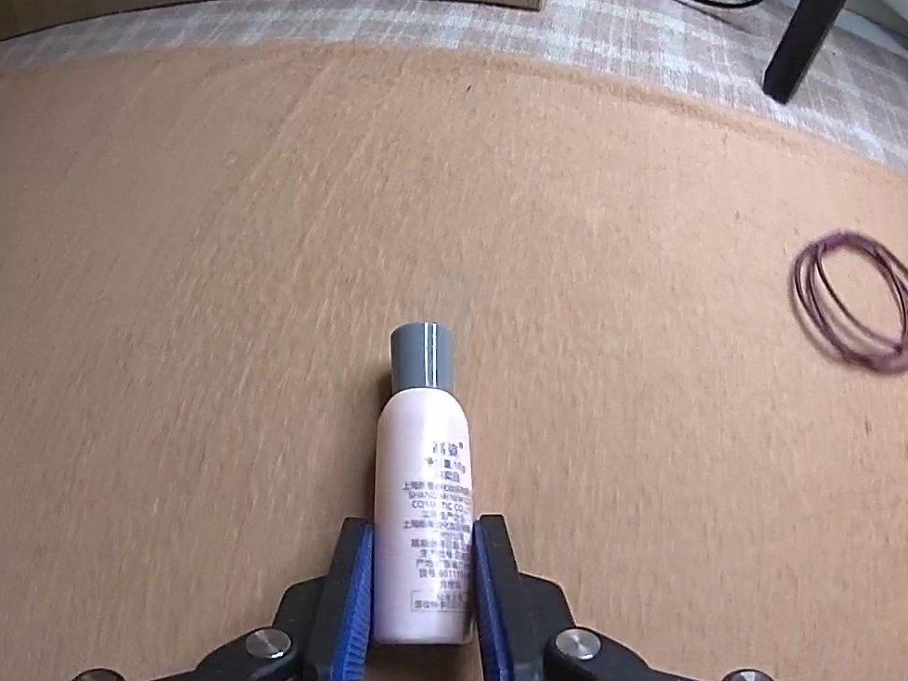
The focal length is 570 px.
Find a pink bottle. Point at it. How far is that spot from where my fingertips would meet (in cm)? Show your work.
Where the fingertips would meet: at (425, 547), depth ≈ 12.9 cm
Pink bottle: at (426, 487), depth ≈ 11.5 cm
Forward = object depth − fingertip depth = 11.5 − 12.9 = -1.4 cm
Right of the fingertips ≈ 0.0 cm
Down from the fingertips ≈ -1.7 cm
Total distance = √(forward² + right² + down²) = √((-1.4)² + 0.0² + (-1.7)²) = 2.2 cm
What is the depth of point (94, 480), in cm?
14.2
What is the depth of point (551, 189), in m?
0.168
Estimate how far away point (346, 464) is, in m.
0.138
